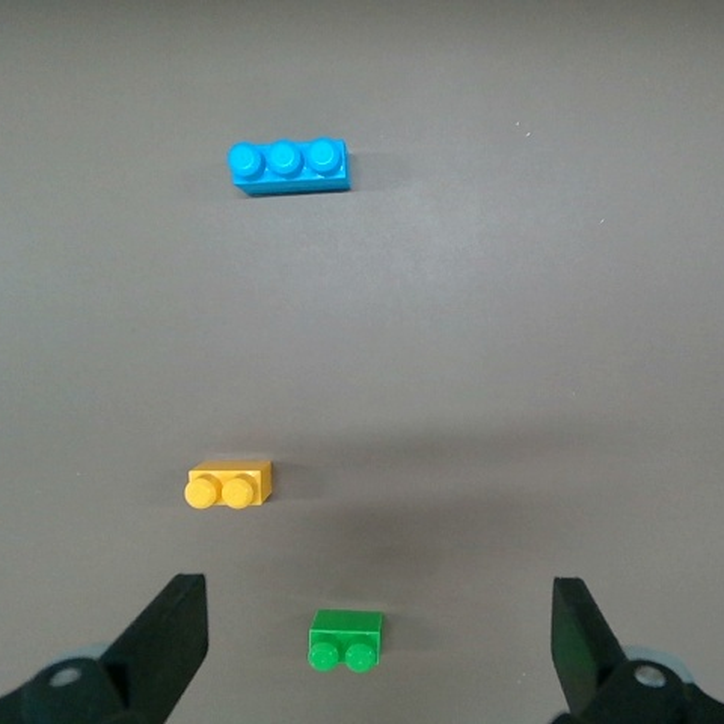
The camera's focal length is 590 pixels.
[request] An arrow in the image starts at the yellow block at pixel (228, 484) and ends at the green two-stud brick at pixel (346, 640). Ignoring vertical movement, which way does it point, left or right?
[A] left
[B] right
[reply] [B]
[request] To centre the yellow block at pixel (228, 484) in a zoomed-in view, which direction should the view window pan, right or left?
[A] right
[B] left
[reply] [B]
[request] Once the picture is rotated 180 degrees, which would have the smaller top-origin y pixel value, the blue three-stud brick at pixel (290, 163) or the yellow block at pixel (228, 484)?
[A] the blue three-stud brick
[B] the yellow block
[reply] [B]
